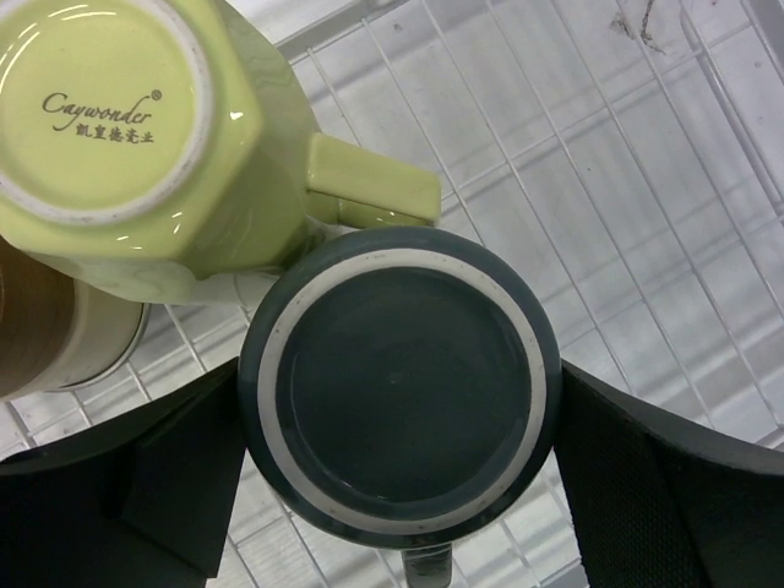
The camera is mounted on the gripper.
How far would the fingers have to move in a straight line to touch the dark glazed mug seen at (401,361)?
=> About 33 mm
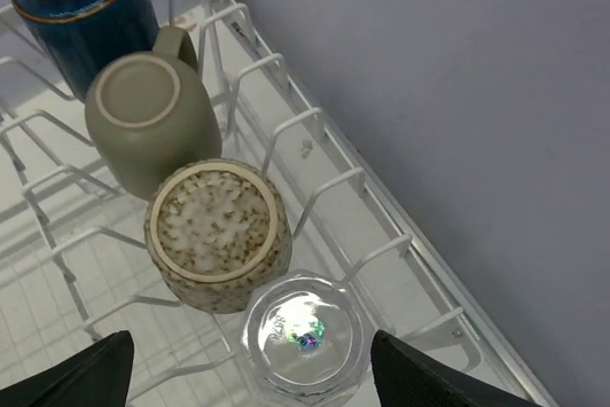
How far would the fingers have to move in a straight line to touch the dark mug seen at (86,29)?
=> About 169 mm
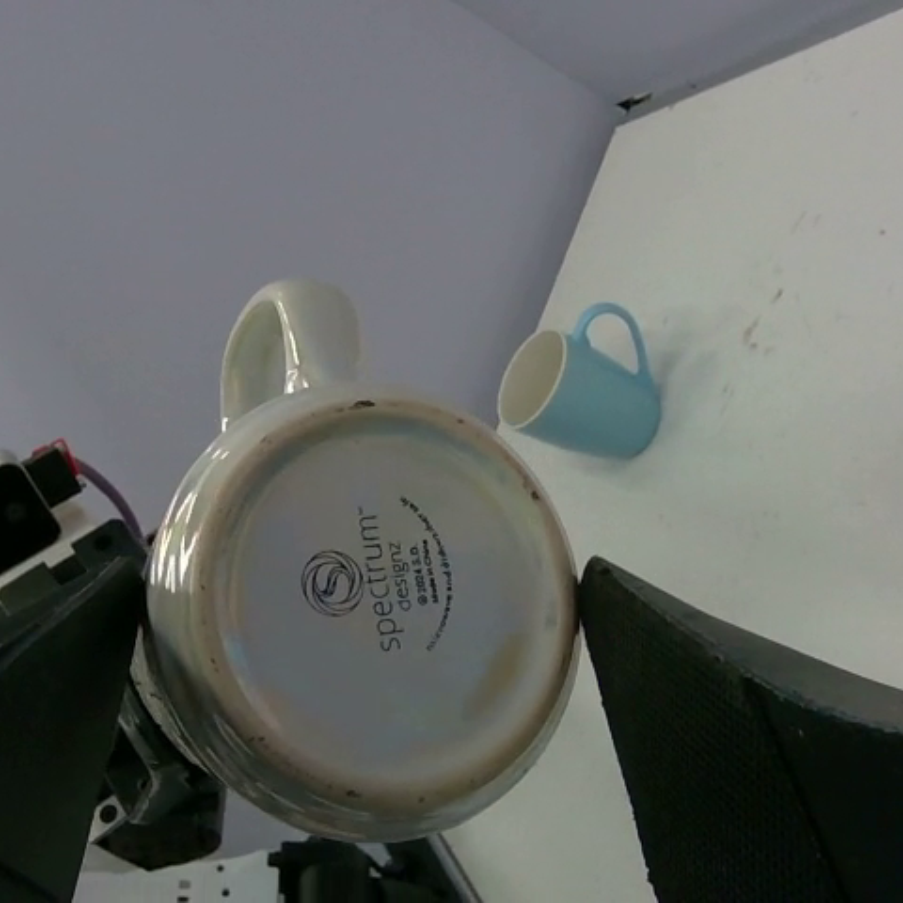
How far would the fingers have to move in a straight line to touch the light blue cup seen at (569,396)?
=> About 410 mm
